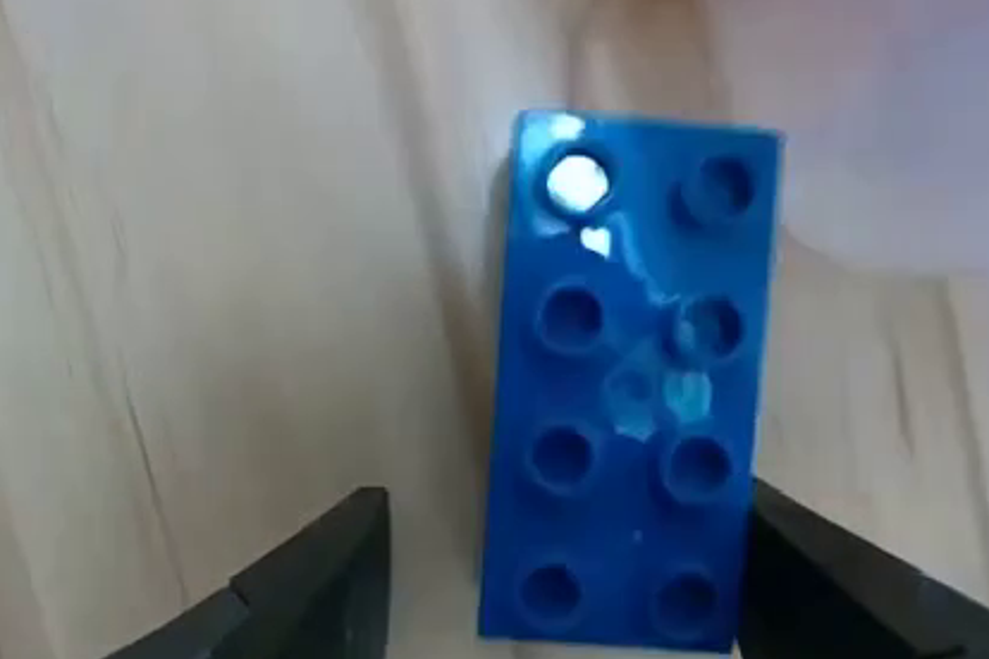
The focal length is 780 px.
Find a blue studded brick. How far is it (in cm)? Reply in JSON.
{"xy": [636, 387], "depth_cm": 9.1}
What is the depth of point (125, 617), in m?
0.119
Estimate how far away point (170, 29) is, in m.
0.113
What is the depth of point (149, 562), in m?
0.118
